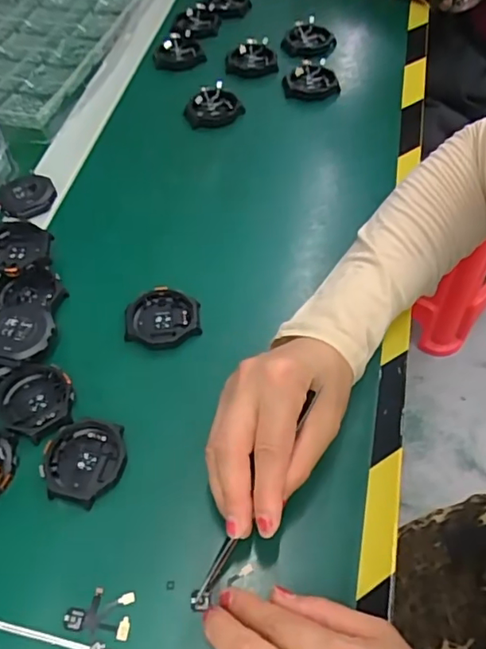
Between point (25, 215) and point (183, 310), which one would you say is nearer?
point (183, 310)

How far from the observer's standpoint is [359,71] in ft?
2.230

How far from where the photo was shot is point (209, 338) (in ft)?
2.727

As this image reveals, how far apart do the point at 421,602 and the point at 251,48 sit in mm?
587

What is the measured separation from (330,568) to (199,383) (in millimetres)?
565

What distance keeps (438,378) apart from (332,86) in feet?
2.792

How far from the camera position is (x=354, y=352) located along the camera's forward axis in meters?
0.321

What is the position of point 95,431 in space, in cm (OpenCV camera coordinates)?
(-9.5, 6.8, 33.9)

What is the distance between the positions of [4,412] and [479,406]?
111.4 centimetres

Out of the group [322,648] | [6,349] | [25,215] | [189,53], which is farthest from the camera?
[189,53]

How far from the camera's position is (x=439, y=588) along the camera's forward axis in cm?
45.0

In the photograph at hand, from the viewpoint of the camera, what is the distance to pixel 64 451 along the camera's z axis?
33.6 cm

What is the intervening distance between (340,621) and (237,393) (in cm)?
12.2

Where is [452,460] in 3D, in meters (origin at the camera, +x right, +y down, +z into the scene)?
(0.443, 0.288, 1.138)

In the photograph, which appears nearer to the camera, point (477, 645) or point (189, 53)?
point (477, 645)

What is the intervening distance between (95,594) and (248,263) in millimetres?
566

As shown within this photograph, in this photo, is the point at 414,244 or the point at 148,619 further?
the point at 414,244

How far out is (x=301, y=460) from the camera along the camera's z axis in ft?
0.923

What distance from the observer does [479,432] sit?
3.862 feet

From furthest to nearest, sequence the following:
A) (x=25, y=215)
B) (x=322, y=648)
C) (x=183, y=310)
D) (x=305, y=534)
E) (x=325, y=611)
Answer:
(x=25, y=215) → (x=183, y=310) → (x=305, y=534) → (x=325, y=611) → (x=322, y=648)

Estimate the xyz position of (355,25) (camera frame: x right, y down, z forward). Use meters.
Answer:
(0.136, -0.362, 0.679)

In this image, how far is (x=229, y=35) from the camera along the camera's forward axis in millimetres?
657

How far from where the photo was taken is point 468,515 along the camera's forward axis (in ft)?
1.621
